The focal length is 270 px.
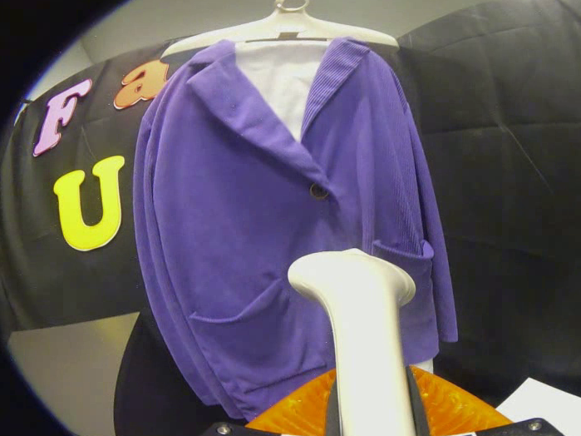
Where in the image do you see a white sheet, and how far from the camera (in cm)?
(559, 414), 21.1 cm

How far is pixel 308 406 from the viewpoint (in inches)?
3.33

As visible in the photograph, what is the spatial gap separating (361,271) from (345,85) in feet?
0.92

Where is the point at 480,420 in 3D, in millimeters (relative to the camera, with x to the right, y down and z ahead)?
(58, 80, 50)

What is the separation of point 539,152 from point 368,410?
2.325 ft

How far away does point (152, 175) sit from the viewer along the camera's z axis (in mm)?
295

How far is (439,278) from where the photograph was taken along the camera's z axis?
0.35 meters

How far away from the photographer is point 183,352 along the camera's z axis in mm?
318

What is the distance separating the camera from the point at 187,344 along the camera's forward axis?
30.0 centimetres

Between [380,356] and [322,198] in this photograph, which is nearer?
[380,356]

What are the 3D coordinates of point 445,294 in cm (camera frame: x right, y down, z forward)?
(23.3, 13.2, 35.0)

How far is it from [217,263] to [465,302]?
0.78 metres

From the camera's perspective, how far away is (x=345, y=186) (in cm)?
31.5

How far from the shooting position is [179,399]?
0.31 meters

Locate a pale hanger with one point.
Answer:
(290, 24)

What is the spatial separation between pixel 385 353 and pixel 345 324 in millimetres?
29

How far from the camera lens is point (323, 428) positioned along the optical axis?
6.7 cm

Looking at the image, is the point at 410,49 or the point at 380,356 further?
the point at 410,49

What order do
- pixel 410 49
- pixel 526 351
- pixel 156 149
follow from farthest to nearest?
pixel 410 49, pixel 526 351, pixel 156 149
